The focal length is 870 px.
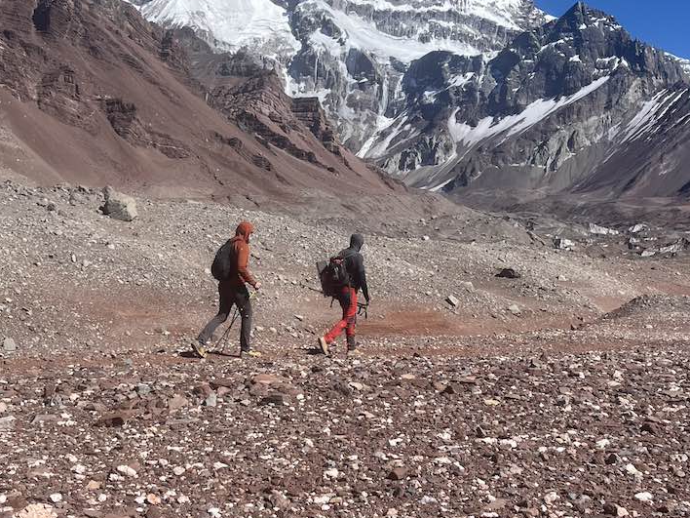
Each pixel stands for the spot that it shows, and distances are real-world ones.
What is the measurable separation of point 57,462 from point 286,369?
159 inches

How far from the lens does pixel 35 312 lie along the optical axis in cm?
1954

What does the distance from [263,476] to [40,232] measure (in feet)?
61.2

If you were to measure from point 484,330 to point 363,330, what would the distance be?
413cm

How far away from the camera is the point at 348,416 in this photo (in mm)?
8825

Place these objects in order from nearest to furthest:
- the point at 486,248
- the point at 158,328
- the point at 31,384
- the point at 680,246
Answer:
1. the point at 31,384
2. the point at 158,328
3. the point at 486,248
4. the point at 680,246

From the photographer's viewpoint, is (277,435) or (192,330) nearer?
(277,435)

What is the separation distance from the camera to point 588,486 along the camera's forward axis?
7.39 meters

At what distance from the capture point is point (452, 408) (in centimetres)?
909

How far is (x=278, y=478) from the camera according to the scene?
741cm

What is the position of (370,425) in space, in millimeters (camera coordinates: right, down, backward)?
(245, 1588, -8576)

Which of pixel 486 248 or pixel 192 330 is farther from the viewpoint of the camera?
pixel 486 248

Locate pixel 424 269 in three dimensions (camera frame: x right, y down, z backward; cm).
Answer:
(290, 35, -3202)

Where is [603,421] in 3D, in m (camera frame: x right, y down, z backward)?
(2.54, 1.58, -8.80)

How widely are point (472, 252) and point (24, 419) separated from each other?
28.9m

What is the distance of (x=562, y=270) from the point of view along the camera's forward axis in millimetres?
36739

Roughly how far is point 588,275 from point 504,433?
29.6 m

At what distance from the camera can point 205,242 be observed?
95.6 ft

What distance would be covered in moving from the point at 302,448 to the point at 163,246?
1975 cm

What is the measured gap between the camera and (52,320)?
1964 cm

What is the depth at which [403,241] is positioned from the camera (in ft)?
126

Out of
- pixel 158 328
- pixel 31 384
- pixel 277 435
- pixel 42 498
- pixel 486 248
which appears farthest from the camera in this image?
pixel 486 248
